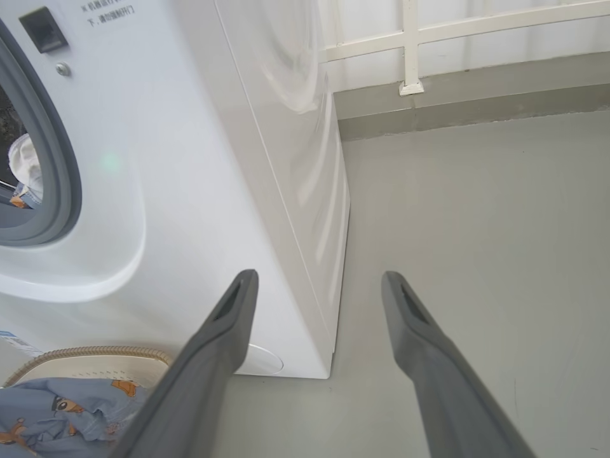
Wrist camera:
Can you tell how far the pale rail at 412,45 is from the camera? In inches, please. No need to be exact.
Roughly 32 inches.

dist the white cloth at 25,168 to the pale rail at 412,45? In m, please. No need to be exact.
About 0.88 meters apart.

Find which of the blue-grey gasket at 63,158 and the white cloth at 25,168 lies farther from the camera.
That would be the white cloth.

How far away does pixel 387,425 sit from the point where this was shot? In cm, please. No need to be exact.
38 centimeters or so.

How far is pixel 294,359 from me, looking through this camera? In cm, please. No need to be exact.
Its depth is about 39 centimeters.

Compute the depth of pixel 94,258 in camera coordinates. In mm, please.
The depth is 331 millimeters.

